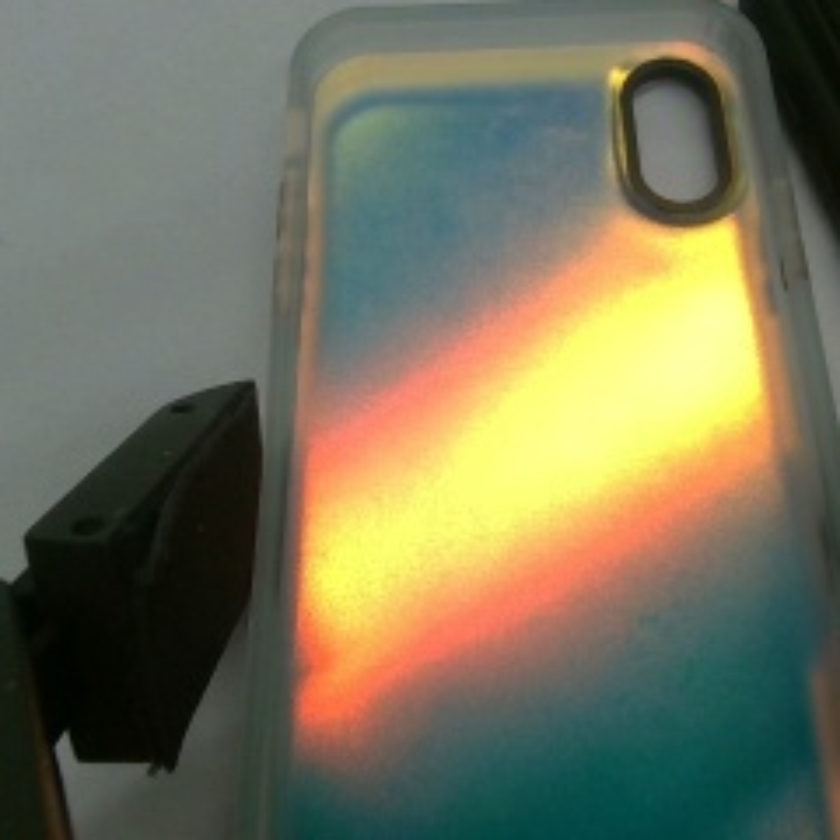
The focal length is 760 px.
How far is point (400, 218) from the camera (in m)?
0.100
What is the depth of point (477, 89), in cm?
10.8
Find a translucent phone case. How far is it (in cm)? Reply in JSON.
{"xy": [544, 474], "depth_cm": 8.9}
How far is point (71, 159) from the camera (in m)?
0.125
